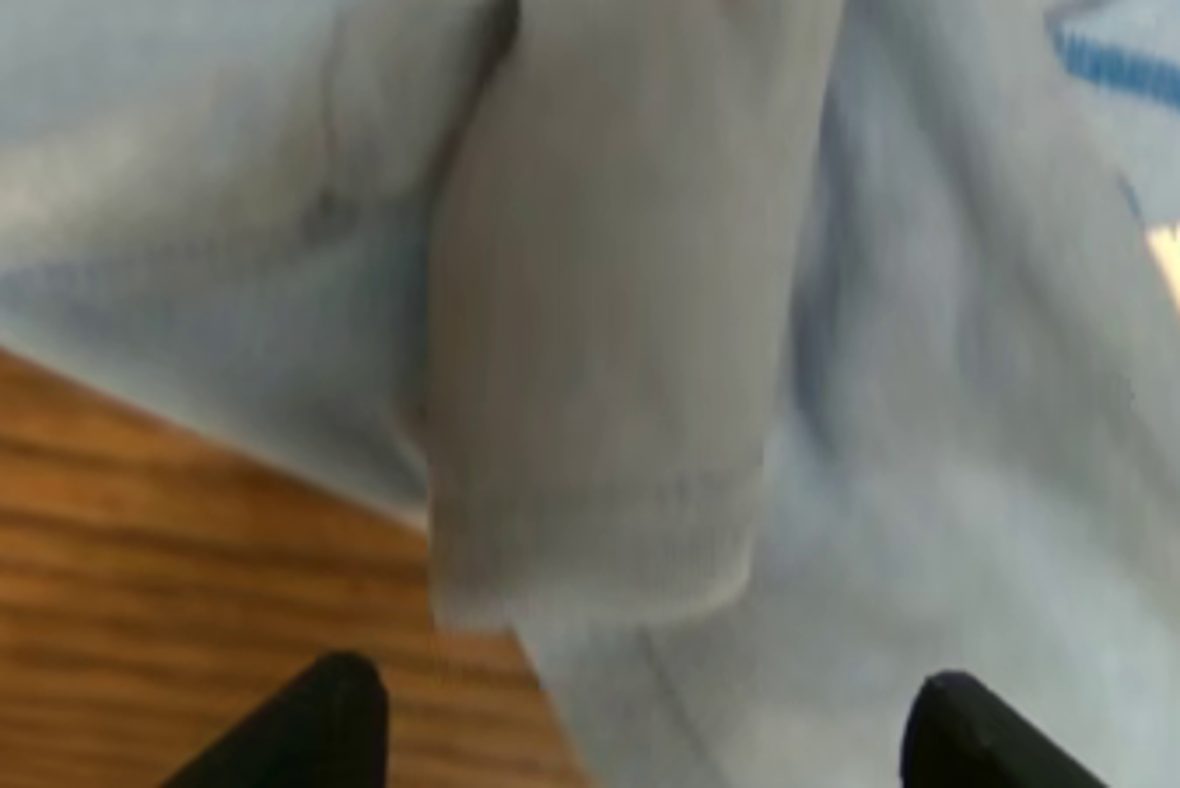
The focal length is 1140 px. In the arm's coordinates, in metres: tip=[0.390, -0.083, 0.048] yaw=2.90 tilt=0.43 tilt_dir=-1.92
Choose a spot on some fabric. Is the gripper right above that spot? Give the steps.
Fabric: at (639, 103)
Where the gripper would land: (629, 558)
Offset right in the image ~ 0.000 m
Offset up in the image ~ 0.055 m
Image right, in the arm's axes = (cos(yaw), sin(yaw)) = (cos(2.90), sin(2.90)) = (-0.971, 0.239)
Image up, in the arm's axes = (-sin(yaw), cos(yaw)) = (-0.239, -0.971)
Move = offset right * image right + offset up * image up = 0.000 * (-0.971, 0.239) + 0.055 * (-0.239, -0.971) = (-0.013, -0.053) m
Goal = tip + move = (0.390, -0.083) + (-0.013, -0.053) = (0.377, -0.136) m
Length of the move = sqrt((-0.013)**2 + (-0.053)**2) = 0.055 m
Lined up (within 0.02 m)? 0.055 >= 0.02, so no
